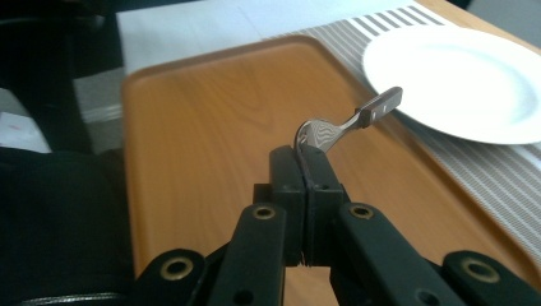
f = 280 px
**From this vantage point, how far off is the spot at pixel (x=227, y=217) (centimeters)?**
I'd estimate 23.0 cm.

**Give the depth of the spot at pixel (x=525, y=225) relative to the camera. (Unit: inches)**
That's 8.8 in.

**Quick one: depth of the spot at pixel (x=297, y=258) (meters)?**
0.080 m or so.

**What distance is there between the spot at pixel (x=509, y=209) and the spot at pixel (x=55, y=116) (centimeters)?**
They're about 59.0 cm apart.

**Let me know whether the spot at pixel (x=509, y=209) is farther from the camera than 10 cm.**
Yes.

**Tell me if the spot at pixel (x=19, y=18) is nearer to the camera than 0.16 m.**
No.

